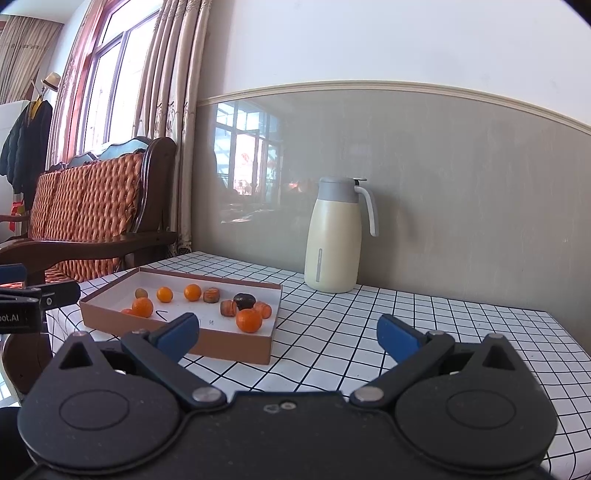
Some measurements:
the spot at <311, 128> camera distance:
29.9 in.
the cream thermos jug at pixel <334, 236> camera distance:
25.0 in.
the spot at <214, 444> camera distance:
1.6 in.
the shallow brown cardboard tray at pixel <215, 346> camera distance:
14.2 in.
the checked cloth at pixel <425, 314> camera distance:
21.7 in.
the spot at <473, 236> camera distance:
24.3 in.
